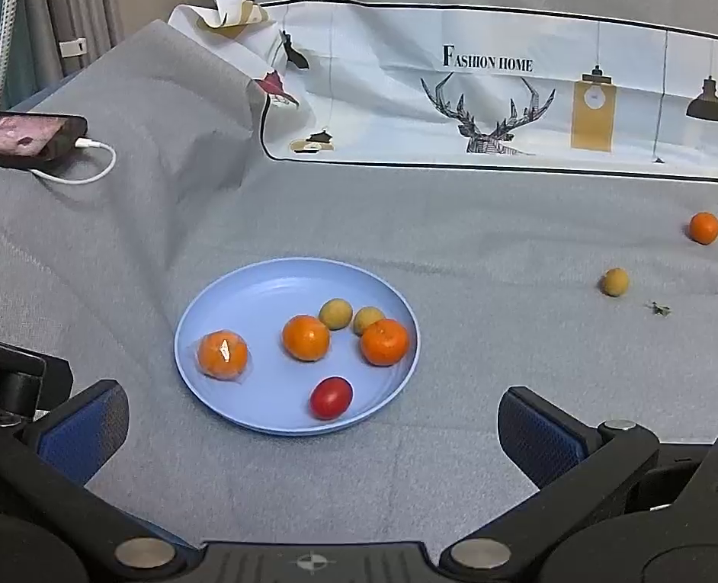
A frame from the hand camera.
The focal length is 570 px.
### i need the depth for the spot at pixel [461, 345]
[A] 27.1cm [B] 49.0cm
B

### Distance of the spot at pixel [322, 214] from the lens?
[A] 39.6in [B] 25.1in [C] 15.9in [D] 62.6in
B

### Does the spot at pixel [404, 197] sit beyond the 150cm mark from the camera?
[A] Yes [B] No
B

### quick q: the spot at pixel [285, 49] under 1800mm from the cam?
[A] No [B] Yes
B

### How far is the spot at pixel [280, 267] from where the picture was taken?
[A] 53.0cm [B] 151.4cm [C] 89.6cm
A

